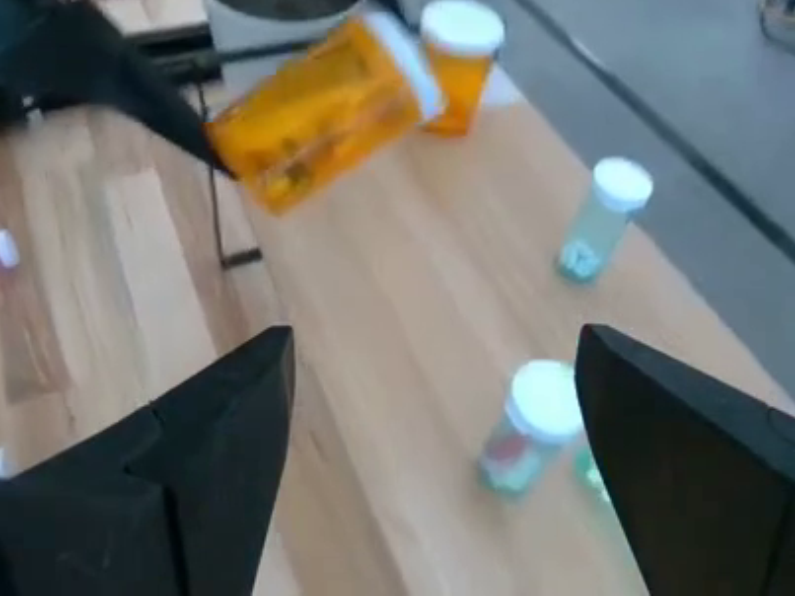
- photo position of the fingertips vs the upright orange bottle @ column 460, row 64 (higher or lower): lower
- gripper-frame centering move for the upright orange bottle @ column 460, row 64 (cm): right: 3.3; up: 2.4
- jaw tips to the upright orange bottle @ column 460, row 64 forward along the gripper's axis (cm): 26.3
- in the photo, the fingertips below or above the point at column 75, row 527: above
